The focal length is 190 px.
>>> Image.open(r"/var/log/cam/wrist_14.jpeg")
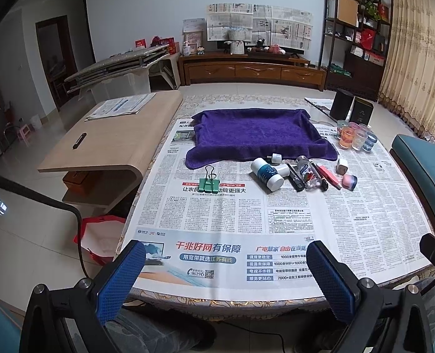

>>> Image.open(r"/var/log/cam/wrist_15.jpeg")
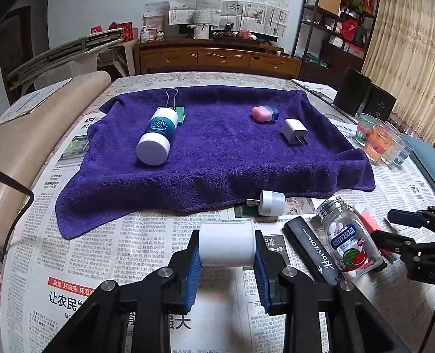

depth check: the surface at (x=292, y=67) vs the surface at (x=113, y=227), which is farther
The surface at (x=292, y=67).
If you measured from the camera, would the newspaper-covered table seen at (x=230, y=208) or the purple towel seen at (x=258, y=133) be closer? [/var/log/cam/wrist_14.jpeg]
The newspaper-covered table.
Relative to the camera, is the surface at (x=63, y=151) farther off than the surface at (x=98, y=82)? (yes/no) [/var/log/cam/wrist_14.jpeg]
No.
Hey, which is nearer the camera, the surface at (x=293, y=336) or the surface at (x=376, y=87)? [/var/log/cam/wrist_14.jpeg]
The surface at (x=293, y=336).
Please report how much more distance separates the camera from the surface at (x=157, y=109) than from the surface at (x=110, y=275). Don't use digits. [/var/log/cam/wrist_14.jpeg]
Twenty-one inches.
